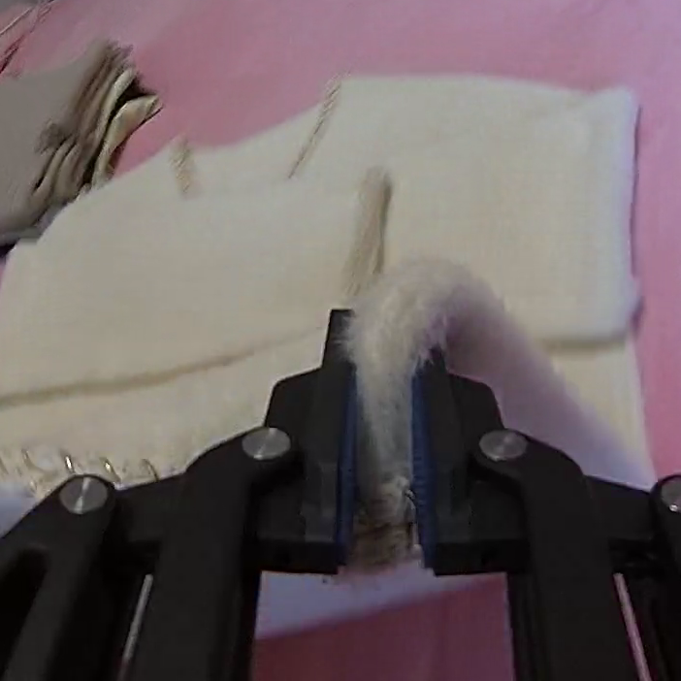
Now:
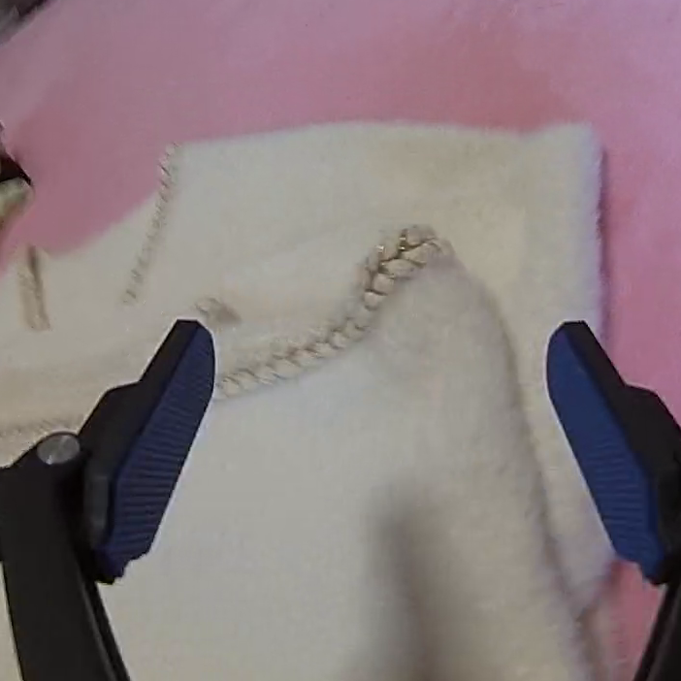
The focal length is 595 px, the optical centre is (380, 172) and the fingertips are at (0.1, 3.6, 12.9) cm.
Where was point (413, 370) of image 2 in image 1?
[515, 209]
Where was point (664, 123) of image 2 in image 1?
[677, 97]
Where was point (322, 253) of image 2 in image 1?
[453, 149]
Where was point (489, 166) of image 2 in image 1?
[566, 108]
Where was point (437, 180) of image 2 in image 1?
[532, 113]
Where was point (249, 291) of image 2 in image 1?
[399, 169]
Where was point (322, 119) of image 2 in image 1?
[451, 71]
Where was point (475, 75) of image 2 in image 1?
[560, 58]
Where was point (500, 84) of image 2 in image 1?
[576, 65]
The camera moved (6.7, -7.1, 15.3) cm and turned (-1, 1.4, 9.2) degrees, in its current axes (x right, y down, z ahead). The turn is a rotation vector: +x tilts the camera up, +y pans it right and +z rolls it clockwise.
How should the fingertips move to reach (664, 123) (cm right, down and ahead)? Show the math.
Match in image 1: (677, 97)
Lens distortion: too large to triangulate
Depth by eye ≈ 23.3 cm
Right of the camera ≈ 12.2 cm
Down from the camera ≈ -2.1 cm
Offset = (right, down, depth) − fingertips = (12.2, -2.1, 23.3) − (0.1, 3.6, 12.9) = (12.1, -5.7, 10.4) cm
Would closing now pinch that exact spot? no
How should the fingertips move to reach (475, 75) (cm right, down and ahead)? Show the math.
Match in image 1: (560, 58)
Lens distortion: too large to triangulate
Depth by eye ≈ 31.5 cm
Right of the camera ≈ 5.2 cm
Down from the camera ≈ -5.2 cm
Offset = (right, down, depth) − fingertips = (5.2, -5.2, 31.5) − (0.1, 3.6, 12.9) = (5.1, -8.8, 18.6) cm
Would closing now pinch that exact spot? no
